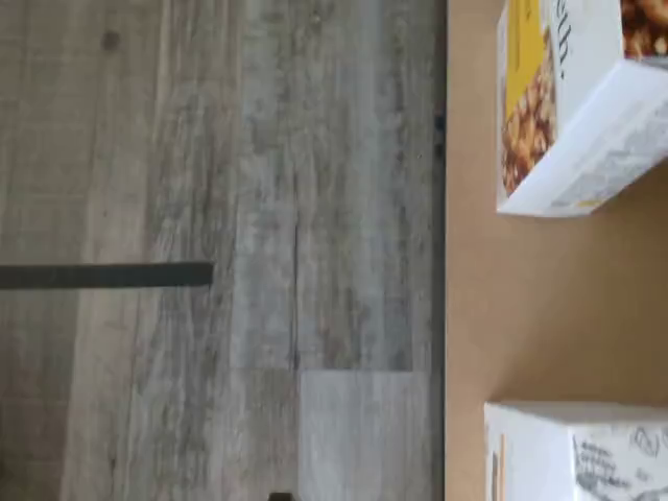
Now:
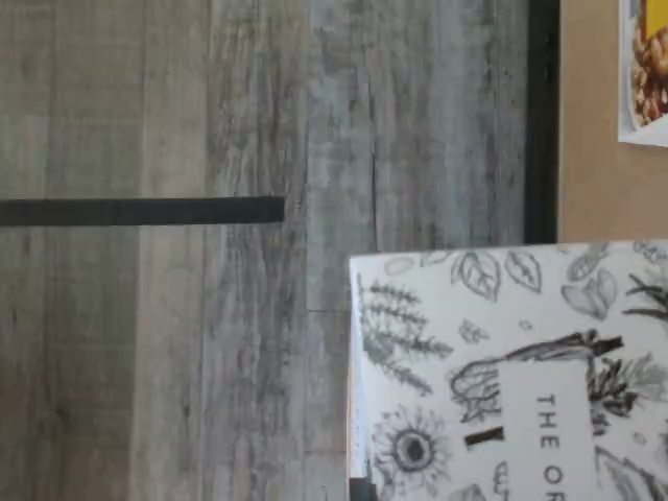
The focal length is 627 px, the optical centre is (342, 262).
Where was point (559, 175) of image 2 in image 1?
[445, 242]
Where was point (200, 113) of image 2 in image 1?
[141, 188]
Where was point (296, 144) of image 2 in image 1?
[226, 215]
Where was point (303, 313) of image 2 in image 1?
[226, 370]
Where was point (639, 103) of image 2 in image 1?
[504, 177]
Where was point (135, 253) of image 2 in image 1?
[74, 314]
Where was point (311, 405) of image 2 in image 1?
[230, 460]
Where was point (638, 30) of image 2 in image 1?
[502, 116]
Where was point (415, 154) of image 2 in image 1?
[334, 225]
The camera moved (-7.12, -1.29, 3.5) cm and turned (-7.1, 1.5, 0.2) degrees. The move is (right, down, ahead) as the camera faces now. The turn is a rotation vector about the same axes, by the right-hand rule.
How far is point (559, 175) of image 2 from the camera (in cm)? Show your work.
Match in image 1: (445, 242)
Lens distortion: small
Corrected for the turn = (445, 242) rotated by (7.1, -1.5, -0.2) degrees = (429, 163)
Shift in x = 429 − 559 = -130 px
Pixels from centre = 429 − 342 = 87 px
Depth = (focal length × move right − pixels from centre × move ahead) ÷ shift = (627 × (-7.12) − 87 × 3.5) ÷ (-130) = (-4464.24 − 304.5) ÷ (-130) = -4768.74 ÷ (-130) = 36.7 cm
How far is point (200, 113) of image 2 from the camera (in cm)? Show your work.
Match in image 1: (141, 188)
Lens distortion: small
Corrected for the turn = (141, 188) rotated by (7.1, -1.5, -0.2) degrees = (117, 107)
Shift in x = 117 − 200 = -83 px
Pixels from centre = 117 − 342 = -225 px
Depth = (focal length × move right − pixels from centre × move ahead) ÷ shift = (627 × (-7.12) − (-225) × 3.5) ÷ (-83) = (-4464.24 − (-787.5)) ÷ (-83) = -3676.74 ÷ (-83) = 44.3 cm
